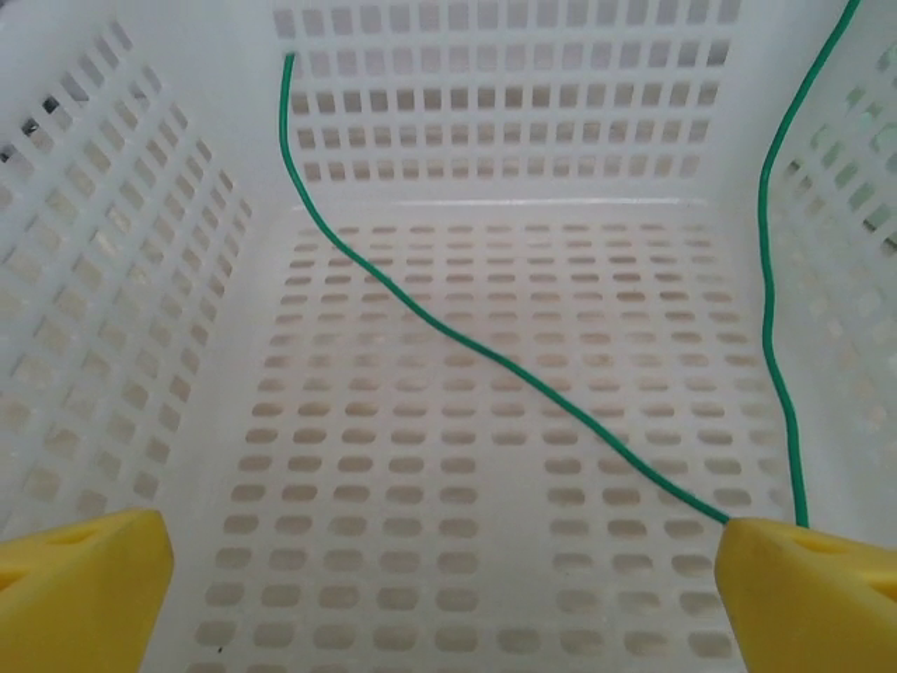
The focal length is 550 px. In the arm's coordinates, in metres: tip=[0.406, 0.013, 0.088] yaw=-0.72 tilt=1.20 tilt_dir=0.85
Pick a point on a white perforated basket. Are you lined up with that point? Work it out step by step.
White perforated basket: at (381, 508)
Going straight down, the gripper lands at: (446, 650)
Offset right in the picture ≈ -0.020 m
Offset up in the picture ≈ 0.040 m
Picture right, in the arm's axes = (cos(yaw), sin(yaw)) = (cos(-0.72), sin(-0.72)) = (0.752, -0.659)
Picture up, in the arm's axes = (-sin(yaw), cos(yaw)) = (0.659, 0.752)
Move = offset right · picture right + offset up · picture up = -0.020 · (0.752, -0.659) + 0.040 · (0.659, 0.752) = (0.011, 0.043) m
New position = tip + move = (0.406, 0.013) + (0.011, 0.043) = (0.417, 0.056) m
Distance to move = √(0.011² + 0.043²) = 0.044 m
Lined up (within 0.02 m)? 0.044 ≥ 0.02, so no
